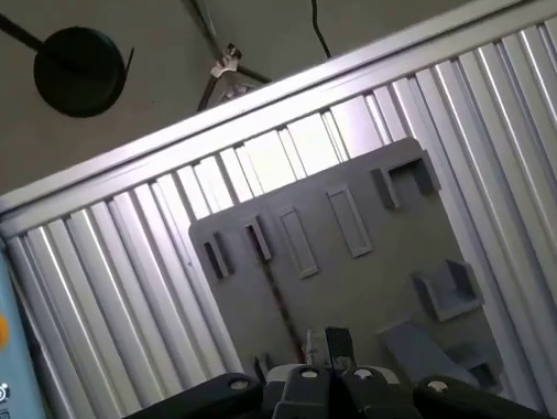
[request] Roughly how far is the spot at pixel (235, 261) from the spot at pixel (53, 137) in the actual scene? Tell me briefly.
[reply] It comes to 102.1cm.
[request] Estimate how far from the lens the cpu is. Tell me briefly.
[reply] This photo doesn't show any cpu.
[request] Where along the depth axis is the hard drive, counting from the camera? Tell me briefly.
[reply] I can't tell, because I don't see any hard drive.
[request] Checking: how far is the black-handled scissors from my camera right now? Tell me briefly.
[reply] I can't find the black-handled scissors in this picture.
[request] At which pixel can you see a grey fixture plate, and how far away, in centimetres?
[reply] (367, 270), 36.1cm
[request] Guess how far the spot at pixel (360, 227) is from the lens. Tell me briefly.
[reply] It's 35.2cm away.
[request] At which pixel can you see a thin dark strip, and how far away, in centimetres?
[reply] (282, 311), 36.2cm
